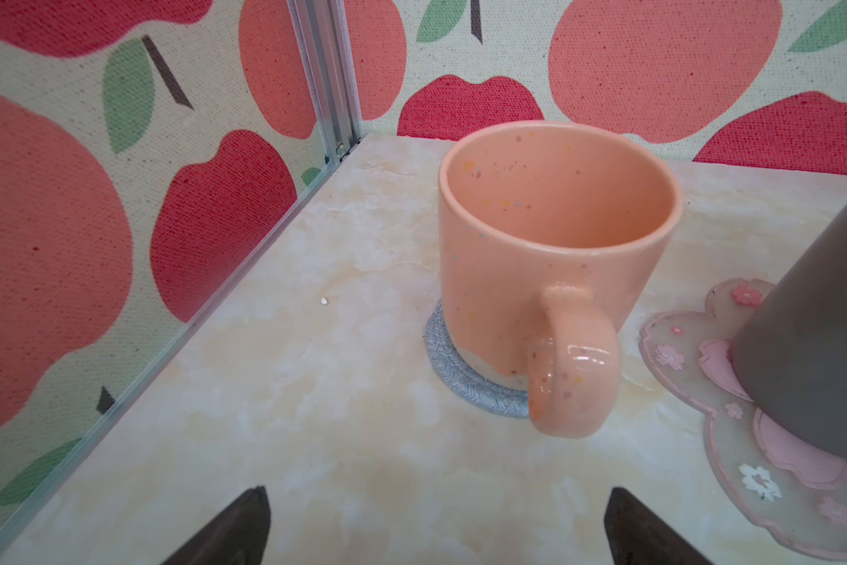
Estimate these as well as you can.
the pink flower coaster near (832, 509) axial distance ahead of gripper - 1.2 in.
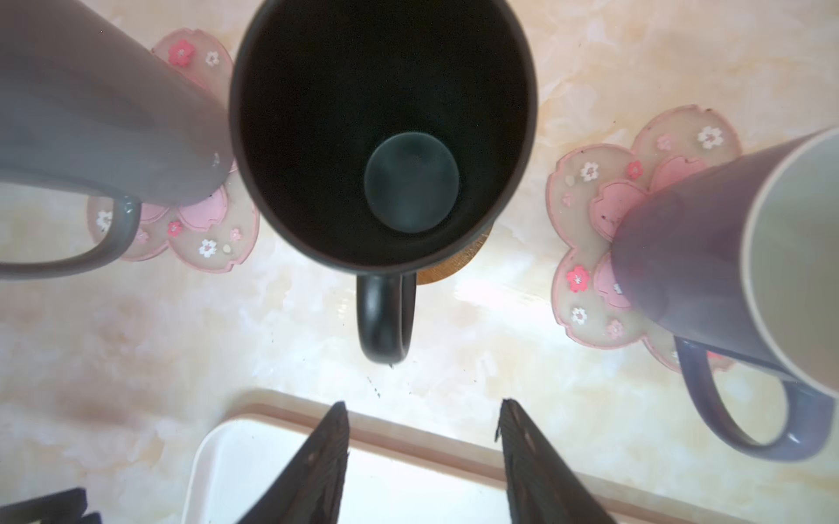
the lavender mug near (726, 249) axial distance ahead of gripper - 1.2 in.
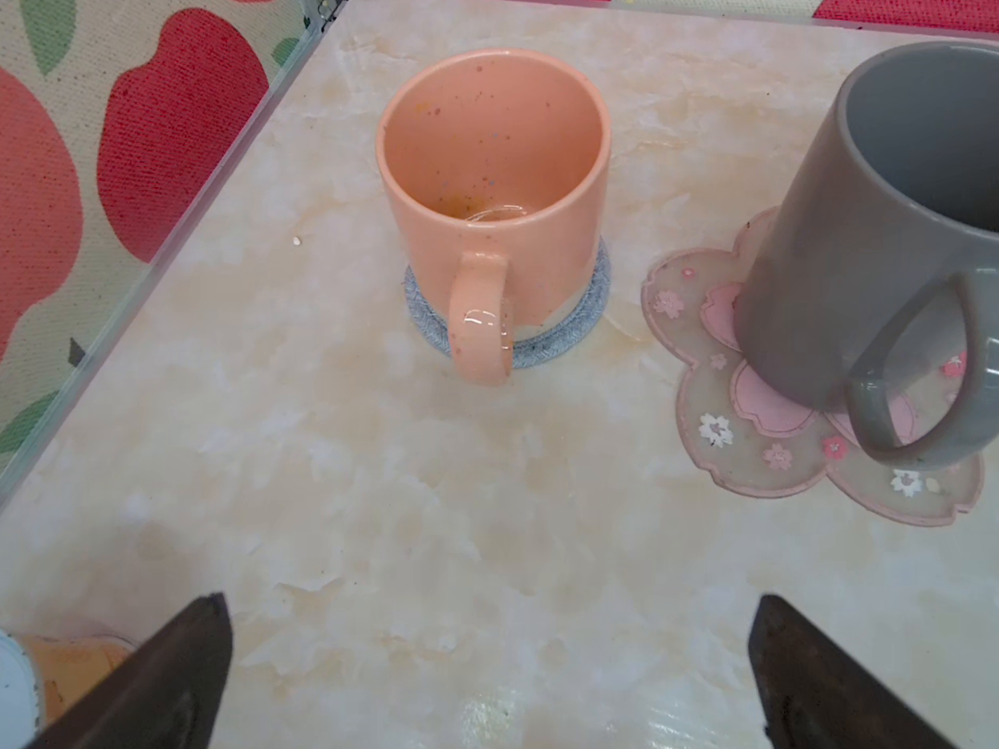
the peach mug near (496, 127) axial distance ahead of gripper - 7.7 in.
